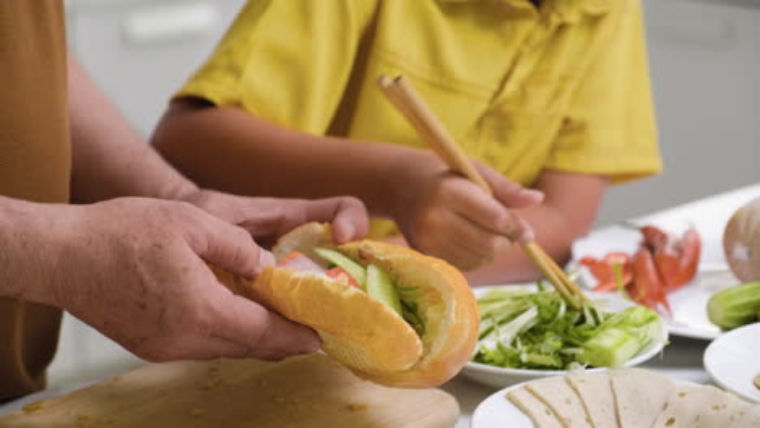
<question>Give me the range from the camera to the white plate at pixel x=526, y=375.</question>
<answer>1236 mm</answer>
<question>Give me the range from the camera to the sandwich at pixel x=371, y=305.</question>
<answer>1116 mm</answer>
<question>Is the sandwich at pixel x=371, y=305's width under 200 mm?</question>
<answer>yep</answer>
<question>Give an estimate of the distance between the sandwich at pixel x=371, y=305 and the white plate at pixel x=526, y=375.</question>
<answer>178 mm</answer>
